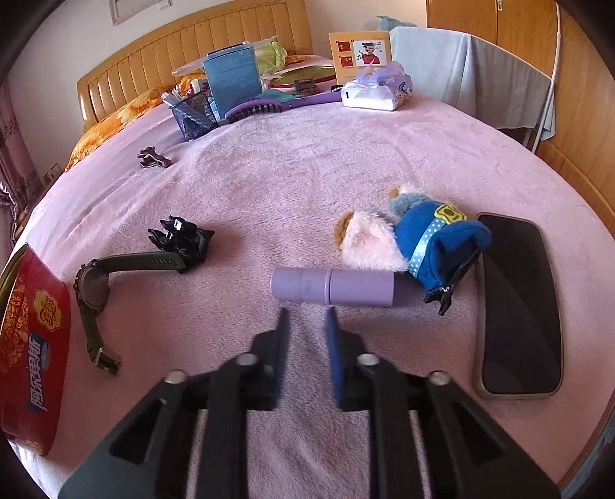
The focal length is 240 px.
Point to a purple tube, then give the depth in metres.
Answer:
(333,288), 0.130 metres

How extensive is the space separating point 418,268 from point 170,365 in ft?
0.550

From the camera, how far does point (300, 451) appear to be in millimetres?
88

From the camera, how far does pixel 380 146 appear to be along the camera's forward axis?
25.3cm

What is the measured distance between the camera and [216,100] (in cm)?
41.4

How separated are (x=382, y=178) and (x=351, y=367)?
0.186 meters

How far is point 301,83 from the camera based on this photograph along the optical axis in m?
0.512

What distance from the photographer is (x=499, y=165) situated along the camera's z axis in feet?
0.652

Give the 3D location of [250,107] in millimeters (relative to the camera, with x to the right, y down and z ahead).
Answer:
(-121, -298, 394)

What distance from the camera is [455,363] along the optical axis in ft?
0.343

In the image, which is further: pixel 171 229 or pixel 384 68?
pixel 384 68

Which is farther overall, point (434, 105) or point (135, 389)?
point (434, 105)

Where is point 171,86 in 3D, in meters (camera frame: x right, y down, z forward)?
(-0.929, -1.134, 1.059)

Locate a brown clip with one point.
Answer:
(154, 158)

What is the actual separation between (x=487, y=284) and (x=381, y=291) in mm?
80

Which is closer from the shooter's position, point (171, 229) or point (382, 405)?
point (382, 405)

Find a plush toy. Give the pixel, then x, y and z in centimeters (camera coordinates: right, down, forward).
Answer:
[408, 238], at (5.6, -1.0, 12.6)

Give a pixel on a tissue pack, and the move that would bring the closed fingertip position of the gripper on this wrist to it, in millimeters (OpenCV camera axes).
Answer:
(377, 92), offset (109, -306, 180)

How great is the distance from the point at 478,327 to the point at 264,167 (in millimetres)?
261

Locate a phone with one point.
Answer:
(519, 303)

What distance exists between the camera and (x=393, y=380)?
64 millimetres

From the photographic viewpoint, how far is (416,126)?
0.277m

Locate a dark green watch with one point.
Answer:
(92, 292)
